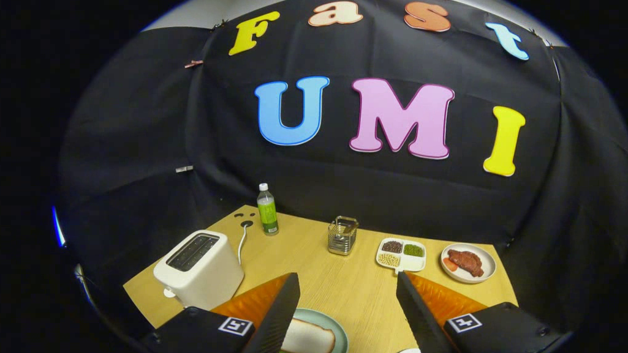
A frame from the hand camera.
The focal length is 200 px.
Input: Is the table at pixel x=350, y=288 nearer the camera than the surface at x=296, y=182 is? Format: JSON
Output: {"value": true}
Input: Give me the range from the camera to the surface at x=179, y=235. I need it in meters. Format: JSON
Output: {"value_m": 0.92}
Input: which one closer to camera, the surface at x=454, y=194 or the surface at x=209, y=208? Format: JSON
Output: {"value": "surface at x=454, y=194"}
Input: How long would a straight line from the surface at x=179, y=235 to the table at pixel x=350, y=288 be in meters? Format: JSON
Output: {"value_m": 1.02}
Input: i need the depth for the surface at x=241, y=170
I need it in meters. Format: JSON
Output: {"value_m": 0.95}
